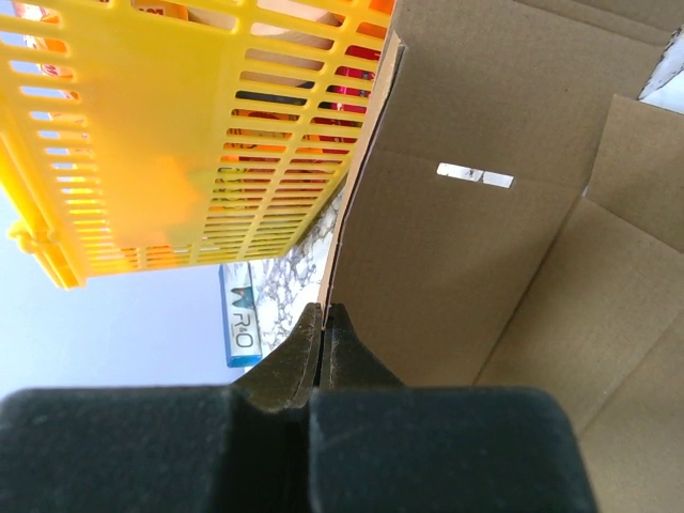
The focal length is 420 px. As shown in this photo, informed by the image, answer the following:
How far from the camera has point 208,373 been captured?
2.583 ft

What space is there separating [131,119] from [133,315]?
0.633 m

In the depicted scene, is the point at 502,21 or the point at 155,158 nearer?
the point at 502,21

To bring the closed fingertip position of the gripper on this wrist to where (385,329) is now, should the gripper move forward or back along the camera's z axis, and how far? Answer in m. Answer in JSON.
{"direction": "forward", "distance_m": 0.036}

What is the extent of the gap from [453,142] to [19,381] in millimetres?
806

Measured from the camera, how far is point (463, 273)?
17.9cm

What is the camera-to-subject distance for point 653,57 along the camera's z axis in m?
0.139

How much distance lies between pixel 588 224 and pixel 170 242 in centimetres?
34.4

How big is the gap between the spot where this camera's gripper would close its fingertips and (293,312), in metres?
0.363

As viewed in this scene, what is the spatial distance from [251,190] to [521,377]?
0.788 ft

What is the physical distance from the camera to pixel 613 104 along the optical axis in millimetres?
147

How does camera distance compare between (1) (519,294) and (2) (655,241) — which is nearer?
(2) (655,241)

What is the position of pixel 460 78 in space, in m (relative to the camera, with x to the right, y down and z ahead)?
(0.037, -0.059, 0.135)

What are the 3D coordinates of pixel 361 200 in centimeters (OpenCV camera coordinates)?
(0.6, -2.1, 14.9)

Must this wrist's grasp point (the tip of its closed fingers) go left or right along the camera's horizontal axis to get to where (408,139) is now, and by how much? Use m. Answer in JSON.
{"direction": "right", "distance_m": 0.028}

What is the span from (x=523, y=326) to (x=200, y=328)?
2.370 ft

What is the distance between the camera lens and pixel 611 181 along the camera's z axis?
0.500 ft

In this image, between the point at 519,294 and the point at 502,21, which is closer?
the point at 502,21

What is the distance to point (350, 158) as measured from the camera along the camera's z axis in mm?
319

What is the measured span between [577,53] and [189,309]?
79.1 centimetres

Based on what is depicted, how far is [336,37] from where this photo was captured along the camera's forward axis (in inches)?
8.08

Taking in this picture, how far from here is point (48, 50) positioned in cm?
17.9

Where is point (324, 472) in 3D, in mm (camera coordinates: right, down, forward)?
(-1, 15, 30)

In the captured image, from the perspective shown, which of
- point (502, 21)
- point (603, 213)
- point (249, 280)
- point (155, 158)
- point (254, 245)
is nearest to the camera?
point (502, 21)

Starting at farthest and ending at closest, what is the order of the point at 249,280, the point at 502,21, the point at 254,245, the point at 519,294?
the point at 249,280
the point at 254,245
the point at 519,294
the point at 502,21

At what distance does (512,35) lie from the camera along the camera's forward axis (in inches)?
5.15

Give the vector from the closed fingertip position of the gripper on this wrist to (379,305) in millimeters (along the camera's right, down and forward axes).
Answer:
(21, 0, 29)
